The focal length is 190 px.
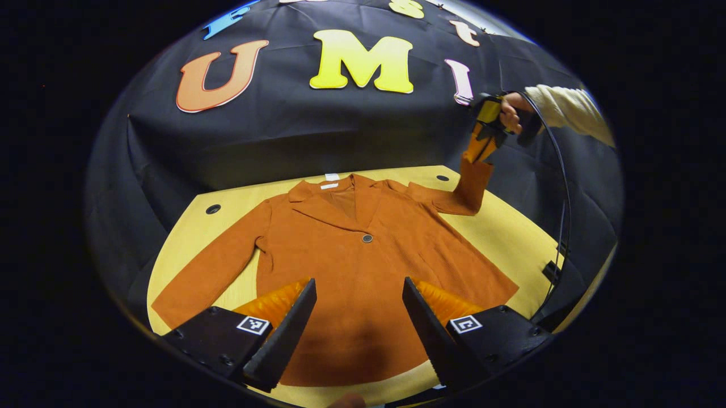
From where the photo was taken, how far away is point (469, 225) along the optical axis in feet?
1.342

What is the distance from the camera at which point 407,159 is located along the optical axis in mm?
688

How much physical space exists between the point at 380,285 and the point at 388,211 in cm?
22.1

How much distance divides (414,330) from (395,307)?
0.052m

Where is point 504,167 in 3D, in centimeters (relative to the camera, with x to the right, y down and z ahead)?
(64.1, -20.6, 60.2)

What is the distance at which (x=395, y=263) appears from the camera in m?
0.303

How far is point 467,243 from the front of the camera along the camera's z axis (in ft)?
1.099

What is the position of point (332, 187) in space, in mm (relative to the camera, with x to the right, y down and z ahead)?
(-86, -72, 545)

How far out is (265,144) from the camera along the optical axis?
1.528ft

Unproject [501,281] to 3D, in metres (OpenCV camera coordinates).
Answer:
(0.265, 0.157, 0.238)

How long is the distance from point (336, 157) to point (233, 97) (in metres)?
0.419

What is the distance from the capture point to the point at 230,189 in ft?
1.745

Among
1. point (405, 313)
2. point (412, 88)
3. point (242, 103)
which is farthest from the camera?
point (412, 88)

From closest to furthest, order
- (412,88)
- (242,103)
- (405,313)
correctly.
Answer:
(405,313)
(242,103)
(412,88)

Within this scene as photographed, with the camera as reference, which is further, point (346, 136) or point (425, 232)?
point (346, 136)

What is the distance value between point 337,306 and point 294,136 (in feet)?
1.672

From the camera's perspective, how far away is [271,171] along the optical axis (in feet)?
1.805

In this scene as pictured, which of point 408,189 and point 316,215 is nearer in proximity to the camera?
point 316,215

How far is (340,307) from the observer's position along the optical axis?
0.227 m

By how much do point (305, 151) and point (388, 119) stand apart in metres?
0.301

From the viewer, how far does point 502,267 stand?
11.10 inches

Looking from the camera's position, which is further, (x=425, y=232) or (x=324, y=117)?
(x=324, y=117)

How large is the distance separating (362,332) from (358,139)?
584 mm
